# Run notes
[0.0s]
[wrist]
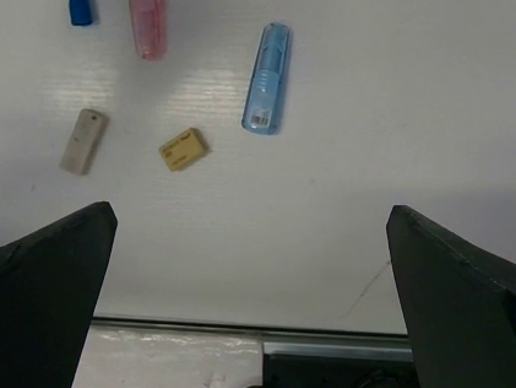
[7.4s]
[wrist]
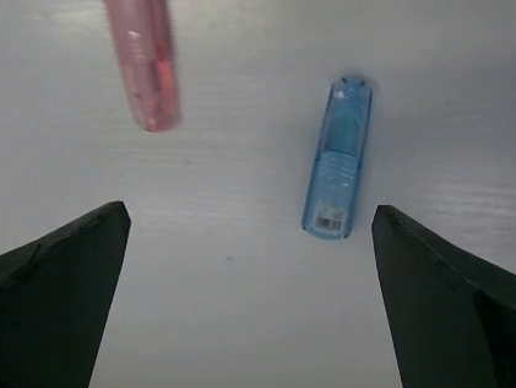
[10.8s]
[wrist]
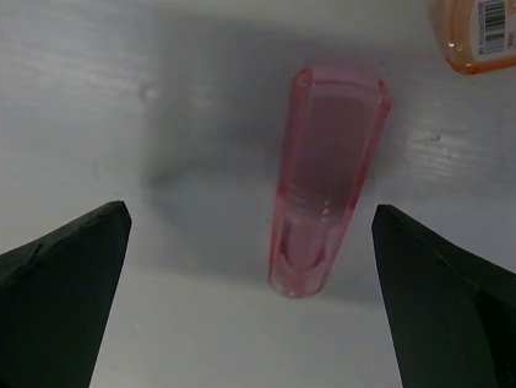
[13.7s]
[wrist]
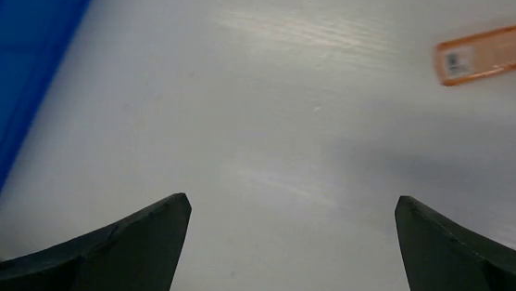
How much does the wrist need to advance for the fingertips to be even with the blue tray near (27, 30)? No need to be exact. 174 mm
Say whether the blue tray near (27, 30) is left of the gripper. yes
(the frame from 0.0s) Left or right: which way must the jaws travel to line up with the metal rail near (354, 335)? right
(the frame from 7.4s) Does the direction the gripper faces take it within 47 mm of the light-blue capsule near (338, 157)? no
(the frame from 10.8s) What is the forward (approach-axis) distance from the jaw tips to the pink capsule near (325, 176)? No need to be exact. 5 mm
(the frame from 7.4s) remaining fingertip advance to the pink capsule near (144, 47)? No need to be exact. 115 mm
